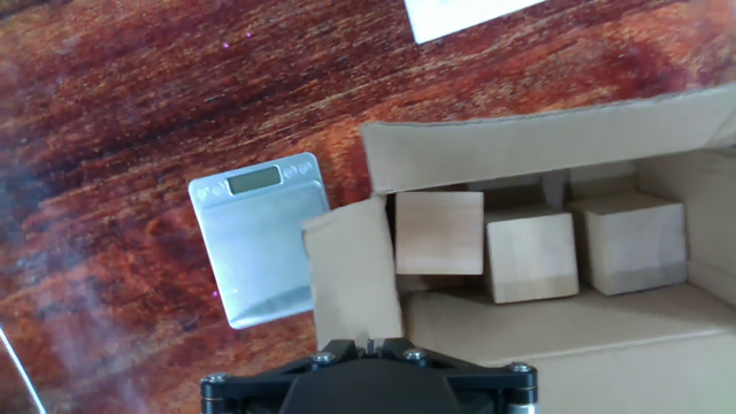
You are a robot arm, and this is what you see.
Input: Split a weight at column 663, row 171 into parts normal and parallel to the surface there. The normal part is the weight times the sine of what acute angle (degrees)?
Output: roughly 0°
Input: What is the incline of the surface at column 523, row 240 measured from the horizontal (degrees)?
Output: roughly 1°
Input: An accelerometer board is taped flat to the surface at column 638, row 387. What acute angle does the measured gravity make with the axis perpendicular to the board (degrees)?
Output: roughly 37°
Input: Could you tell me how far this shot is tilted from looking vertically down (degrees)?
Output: roughly 7°
